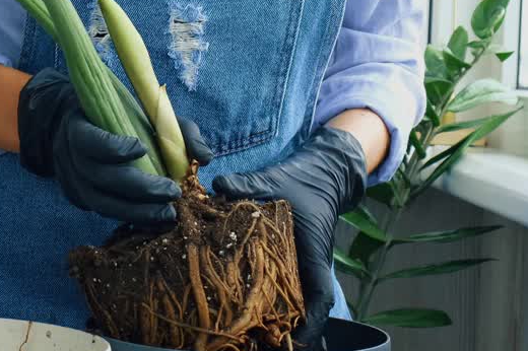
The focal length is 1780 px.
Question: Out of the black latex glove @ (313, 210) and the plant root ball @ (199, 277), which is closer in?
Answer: The plant root ball

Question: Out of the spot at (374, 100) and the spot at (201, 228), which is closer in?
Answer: The spot at (201, 228)

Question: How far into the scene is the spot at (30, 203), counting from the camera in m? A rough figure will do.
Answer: About 1.7 m

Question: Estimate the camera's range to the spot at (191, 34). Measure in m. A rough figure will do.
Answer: About 1.6 m

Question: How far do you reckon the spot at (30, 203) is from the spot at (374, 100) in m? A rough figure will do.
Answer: About 0.4 m

